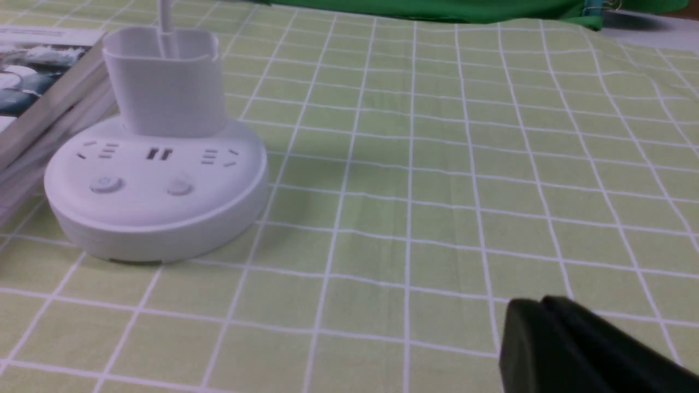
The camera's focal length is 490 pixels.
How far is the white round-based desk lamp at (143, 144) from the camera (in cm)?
29.9
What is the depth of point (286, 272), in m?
0.293
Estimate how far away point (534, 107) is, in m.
0.455
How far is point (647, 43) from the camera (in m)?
0.590
